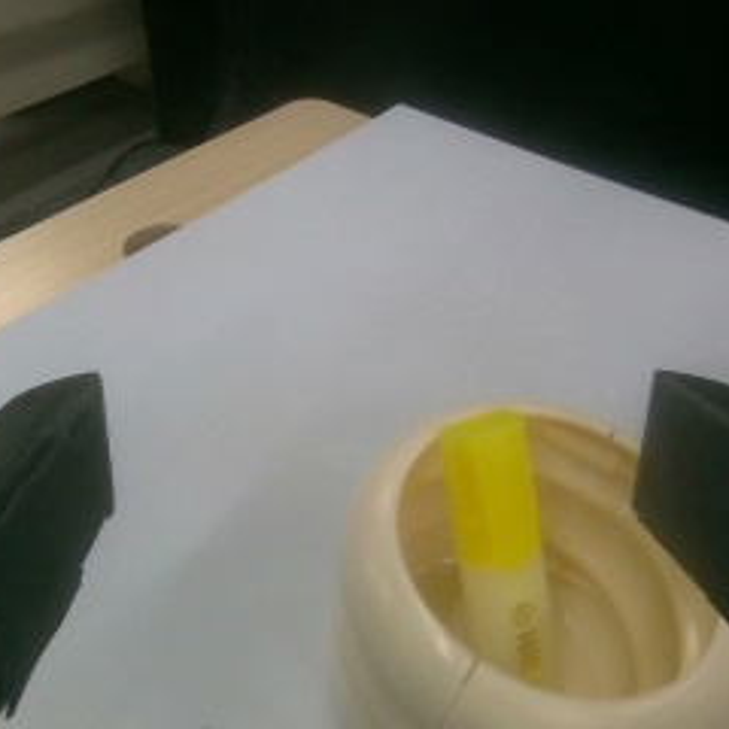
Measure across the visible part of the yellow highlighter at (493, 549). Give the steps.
Actual size ≈ 2.5 cm
Endpoints: (456, 554), (543, 543)
Size in pixels = √((543 − 456)² + (554 − 543)²) = 88 px
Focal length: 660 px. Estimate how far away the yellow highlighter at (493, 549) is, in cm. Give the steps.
Depth = focal length × actual size ÷ size in pixels = 660 × 2.5 ÷ 88 = 18.8 cm
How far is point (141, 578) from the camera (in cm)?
25.5
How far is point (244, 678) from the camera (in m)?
0.230
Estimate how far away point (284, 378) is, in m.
0.332
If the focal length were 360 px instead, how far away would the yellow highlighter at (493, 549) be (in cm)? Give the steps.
Depth = focal length × actual size ÷ size in pixels = 360 × 2.5 ÷ 88 = 10.2 cm
